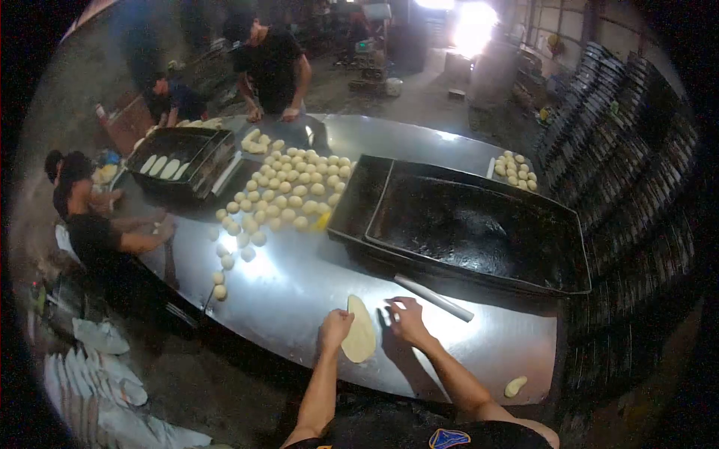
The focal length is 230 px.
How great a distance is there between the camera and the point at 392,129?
1170mm

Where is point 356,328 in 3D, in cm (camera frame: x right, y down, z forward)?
(-1.3, 27.4, 60.4)

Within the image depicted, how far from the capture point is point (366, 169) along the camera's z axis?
759 mm

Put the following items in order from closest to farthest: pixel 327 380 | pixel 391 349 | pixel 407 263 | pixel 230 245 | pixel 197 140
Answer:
pixel 327 380, pixel 391 349, pixel 407 263, pixel 230 245, pixel 197 140

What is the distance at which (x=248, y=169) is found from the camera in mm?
1069

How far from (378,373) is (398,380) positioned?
0.186ft

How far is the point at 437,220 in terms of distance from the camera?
70.9 cm

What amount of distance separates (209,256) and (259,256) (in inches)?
8.82

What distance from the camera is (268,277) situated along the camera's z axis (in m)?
0.70

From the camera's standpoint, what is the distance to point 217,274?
70.4cm

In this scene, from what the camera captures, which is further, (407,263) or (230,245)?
(230,245)

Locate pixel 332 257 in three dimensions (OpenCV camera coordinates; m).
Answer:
(-0.089, 0.086, 0.725)

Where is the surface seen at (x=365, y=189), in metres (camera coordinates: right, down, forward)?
(0.016, -0.127, 0.727)

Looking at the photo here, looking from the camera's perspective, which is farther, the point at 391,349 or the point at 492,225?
the point at 492,225

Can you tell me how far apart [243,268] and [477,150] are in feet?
4.00

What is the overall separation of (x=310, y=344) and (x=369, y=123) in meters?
1.14

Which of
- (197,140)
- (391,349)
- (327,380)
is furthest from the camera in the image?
(197,140)

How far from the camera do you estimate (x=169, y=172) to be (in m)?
0.86

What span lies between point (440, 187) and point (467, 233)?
21.5 centimetres

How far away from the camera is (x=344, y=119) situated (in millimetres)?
1243

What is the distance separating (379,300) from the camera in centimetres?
65.5

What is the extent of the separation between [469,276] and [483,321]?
155 mm
